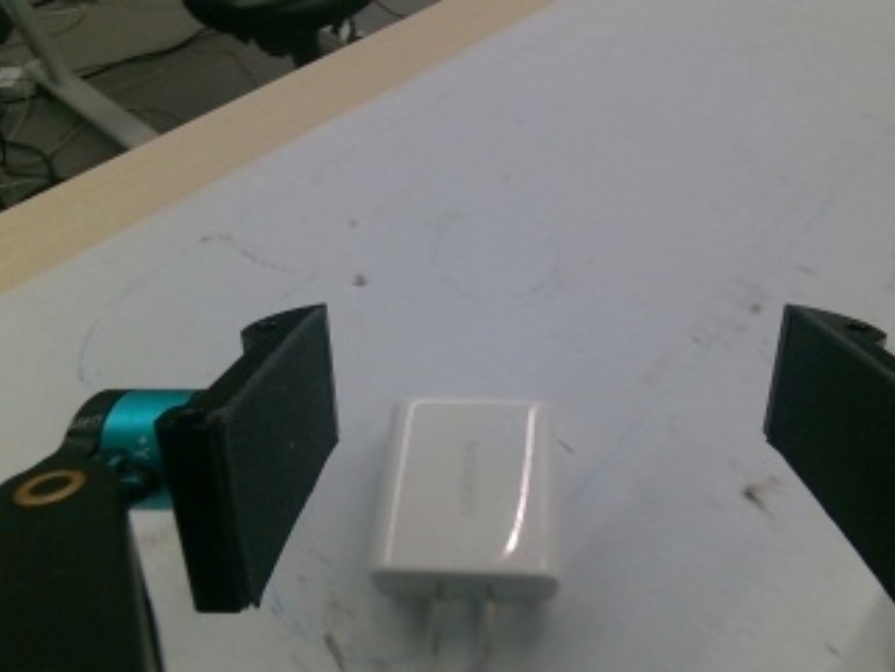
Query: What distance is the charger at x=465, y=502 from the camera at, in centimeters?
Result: 15.3 cm.
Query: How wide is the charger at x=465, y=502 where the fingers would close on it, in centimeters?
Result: 4.3 cm.
